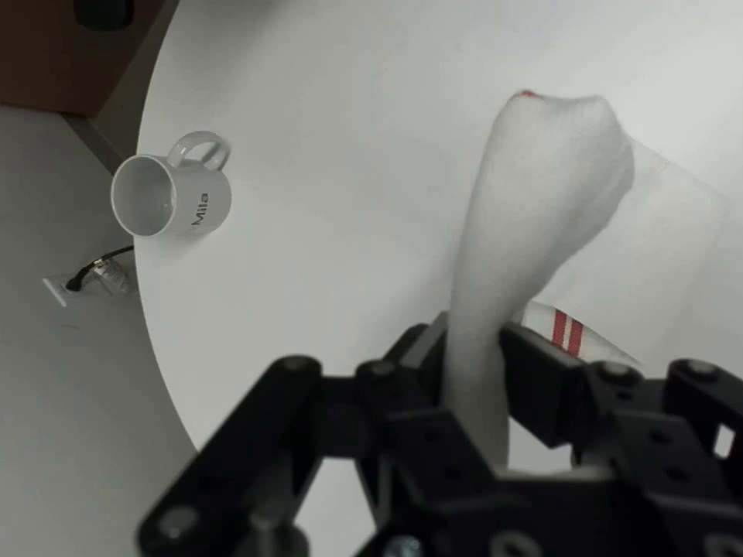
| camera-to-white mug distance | 59.3 cm |
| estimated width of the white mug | 12.1 cm |
